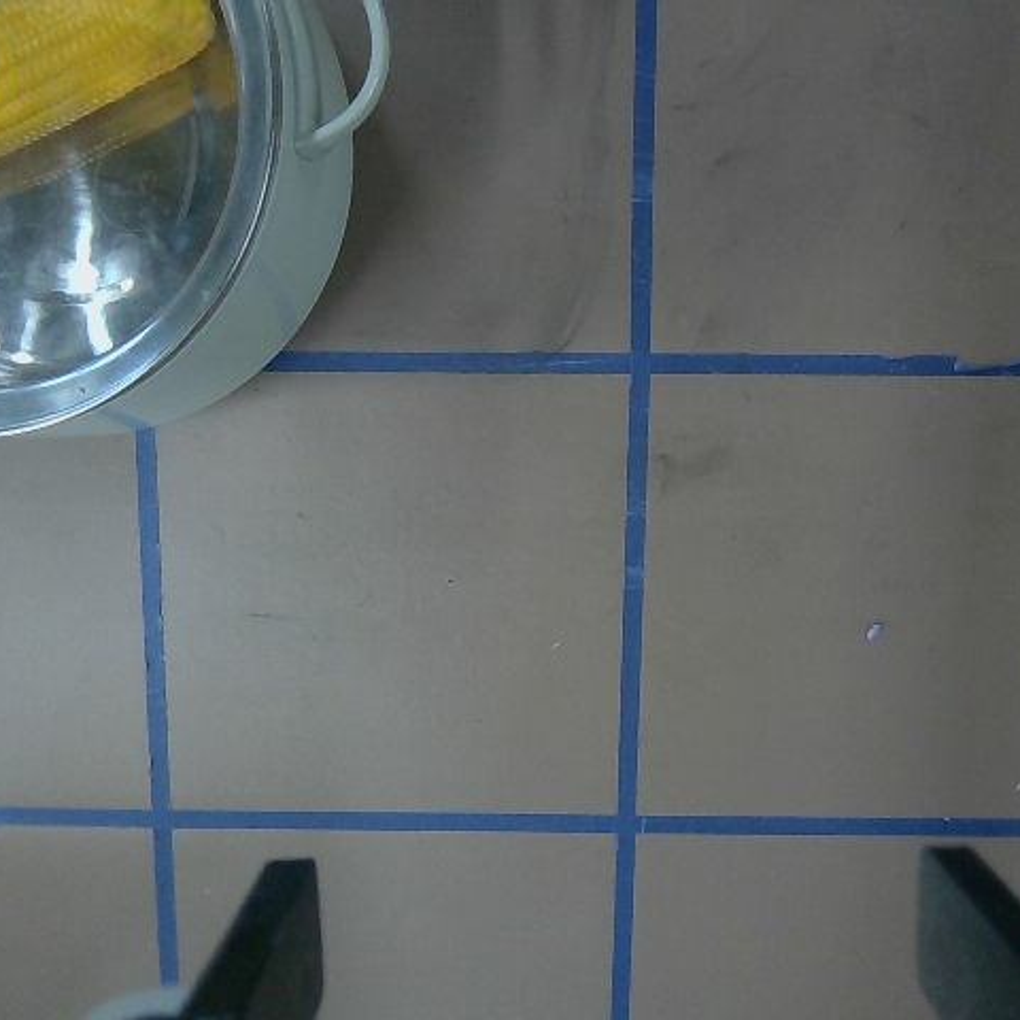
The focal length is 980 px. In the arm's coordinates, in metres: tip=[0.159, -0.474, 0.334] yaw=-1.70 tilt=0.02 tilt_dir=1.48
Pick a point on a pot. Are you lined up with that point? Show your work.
Pot: pixel (96, 277)
Spot straight below the gripper: (577, 564)
Offset right in the image ≈ -0.209 m
Offset up in the image ≈ 0.138 m
Image right, in the arm's axes = (cos(yaw), sin(yaw)) = (cos(-1.70), sin(-1.70)) = (-0.129, -0.992)
Image up, in the arm's axes = (-sin(yaw), cos(yaw)) = (0.992, -0.129)
Move = offset right × image right + offset up × image up = -0.209 × (-0.129, -0.992) + 0.138 × (0.992, -0.129) = (0.164, 0.190) m
New position = tip + move = (0.159, -0.474) + (0.164, 0.190) = (0.323, -0.284) m
Distance to move = √(0.164² + 0.190²) = 0.251 m
Lined up (within 0.02 m)? 0.251 ≥ 0.02, so no
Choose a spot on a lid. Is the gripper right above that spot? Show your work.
Lid: pixel (147, 137)
Spot straight below the gripper: (577, 564)
Offset right in the image ≈ -0.181 m
Offset up in the image ≈ 0.196 m
Image right, in the arm's axes = (cos(yaw), sin(yaw)) = (cos(-1.70), sin(-1.70)) = (-0.129, -0.992)
Image up, in the arm's axes = (-sin(yaw), cos(yaw)) = (0.992, -0.129)
Move = offset right × image right + offset up × image up = -0.181 × (-0.129, -0.992) + 0.196 × (0.992, -0.129) = (0.218, 0.154) m
New position = tip + move = (0.159, -0.474) + (0.218, 0.154) = (0.377, -0.320) m
Distance to move = √(0.218² + 0.154²) = 0.267 m
Lined up (within 0.02 m)? 0.267 ≥ 0.02, so no
